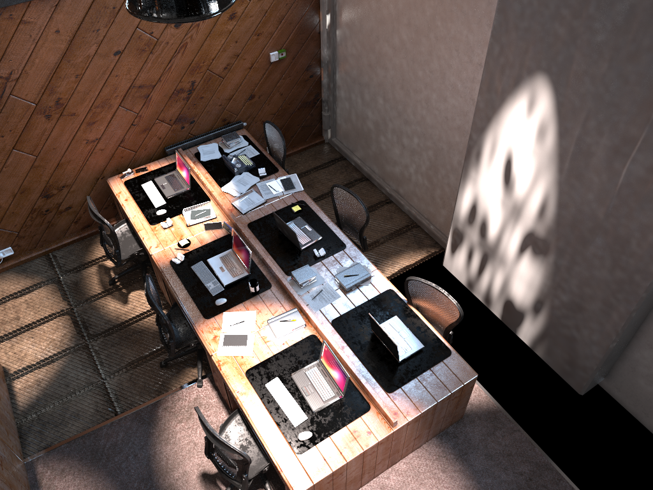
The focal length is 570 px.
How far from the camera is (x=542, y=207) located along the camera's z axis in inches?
180

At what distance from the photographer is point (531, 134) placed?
14.3 feet

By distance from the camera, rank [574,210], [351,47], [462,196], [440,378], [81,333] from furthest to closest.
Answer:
[351,47] → [81,333] → [462,196] → [440,378] → [574,210]

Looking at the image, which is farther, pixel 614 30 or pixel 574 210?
pixel 574 210

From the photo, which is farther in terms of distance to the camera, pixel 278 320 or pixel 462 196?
pixel 462 196

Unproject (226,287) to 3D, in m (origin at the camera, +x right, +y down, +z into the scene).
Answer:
(-0.93, 0.39, 5.24)

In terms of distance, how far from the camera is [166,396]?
529 cm

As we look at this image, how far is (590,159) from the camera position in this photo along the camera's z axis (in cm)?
398

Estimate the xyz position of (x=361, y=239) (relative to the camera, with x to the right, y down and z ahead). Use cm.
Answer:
(36, -6, 580)

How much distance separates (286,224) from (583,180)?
8.57 ft

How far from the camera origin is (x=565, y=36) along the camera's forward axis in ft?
12.3

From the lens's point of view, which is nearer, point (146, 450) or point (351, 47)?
point (146, 450)

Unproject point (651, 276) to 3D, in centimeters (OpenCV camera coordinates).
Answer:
(227, 22, 395)

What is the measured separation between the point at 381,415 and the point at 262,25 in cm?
442

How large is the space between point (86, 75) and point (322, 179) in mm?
3069

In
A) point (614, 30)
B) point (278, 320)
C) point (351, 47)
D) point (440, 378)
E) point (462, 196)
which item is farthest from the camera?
point (351, 47)

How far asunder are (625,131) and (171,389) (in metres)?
4.34

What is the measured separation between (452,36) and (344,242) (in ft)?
7.06

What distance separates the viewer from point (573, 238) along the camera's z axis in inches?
174

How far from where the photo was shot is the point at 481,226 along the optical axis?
5.34 metres

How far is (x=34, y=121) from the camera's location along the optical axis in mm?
5600

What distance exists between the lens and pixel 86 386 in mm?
5385

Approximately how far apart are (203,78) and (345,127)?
202 cm
